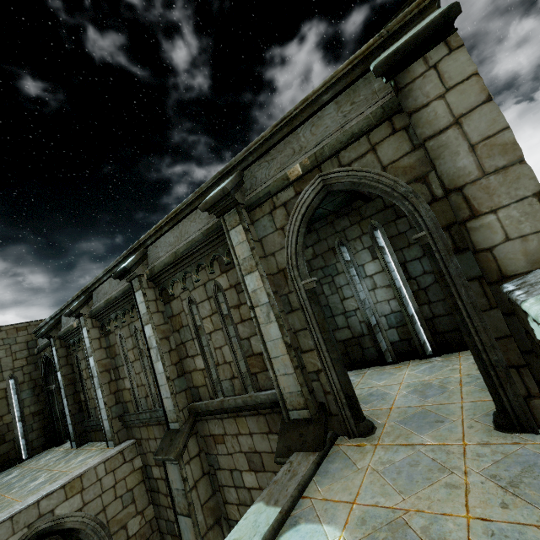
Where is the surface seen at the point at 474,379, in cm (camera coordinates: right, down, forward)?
(352, 188, 464)

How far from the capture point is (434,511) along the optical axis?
2.49m

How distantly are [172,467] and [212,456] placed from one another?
90cm

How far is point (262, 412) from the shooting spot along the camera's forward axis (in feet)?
17.8

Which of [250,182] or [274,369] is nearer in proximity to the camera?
[274,369]

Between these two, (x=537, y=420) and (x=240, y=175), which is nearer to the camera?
(x=537, y=420)

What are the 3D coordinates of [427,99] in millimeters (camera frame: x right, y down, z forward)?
(1805, -1960, 3098)

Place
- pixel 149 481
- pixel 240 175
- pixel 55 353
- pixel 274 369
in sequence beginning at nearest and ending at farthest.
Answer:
pixel 274 369
pixel 240 175
pixel 149 481
pixel 55 353

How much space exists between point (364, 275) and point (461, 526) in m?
5.39

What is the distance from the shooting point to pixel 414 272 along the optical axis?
21.4ft

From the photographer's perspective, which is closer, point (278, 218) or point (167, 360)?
point (278, 218)

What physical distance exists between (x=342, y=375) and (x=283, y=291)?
1.65 metres

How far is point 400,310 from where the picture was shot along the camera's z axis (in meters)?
6.76

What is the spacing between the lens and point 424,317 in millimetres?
6457

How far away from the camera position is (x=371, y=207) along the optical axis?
22.9 ft

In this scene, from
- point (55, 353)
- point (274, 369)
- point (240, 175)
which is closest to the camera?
point (274, 369)

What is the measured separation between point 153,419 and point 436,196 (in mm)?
8515

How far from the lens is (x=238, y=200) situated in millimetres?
4922

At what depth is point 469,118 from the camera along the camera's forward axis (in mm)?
2902

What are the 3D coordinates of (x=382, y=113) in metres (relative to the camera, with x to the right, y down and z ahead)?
(1.52, -2.11, 3.65)

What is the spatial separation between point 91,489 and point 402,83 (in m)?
10.9

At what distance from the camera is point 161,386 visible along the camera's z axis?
22.2 feet

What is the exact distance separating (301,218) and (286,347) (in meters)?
2.18
